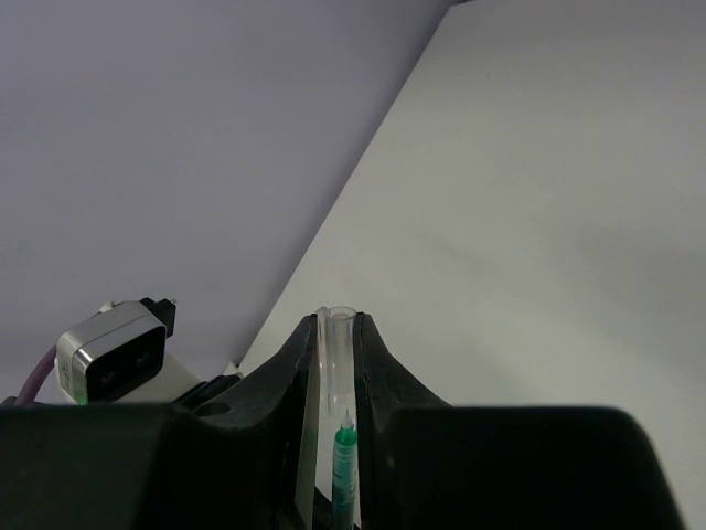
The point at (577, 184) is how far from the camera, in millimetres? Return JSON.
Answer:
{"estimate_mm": 390}
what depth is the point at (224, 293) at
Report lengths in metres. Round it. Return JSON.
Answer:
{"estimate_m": 0.71}
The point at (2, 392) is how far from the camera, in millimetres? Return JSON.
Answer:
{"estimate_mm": 613}
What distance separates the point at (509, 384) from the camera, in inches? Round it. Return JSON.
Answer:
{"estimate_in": 14}
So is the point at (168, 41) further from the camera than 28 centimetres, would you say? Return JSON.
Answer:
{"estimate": true}
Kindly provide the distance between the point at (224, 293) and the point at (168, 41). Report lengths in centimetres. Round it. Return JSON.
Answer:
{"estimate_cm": 37}
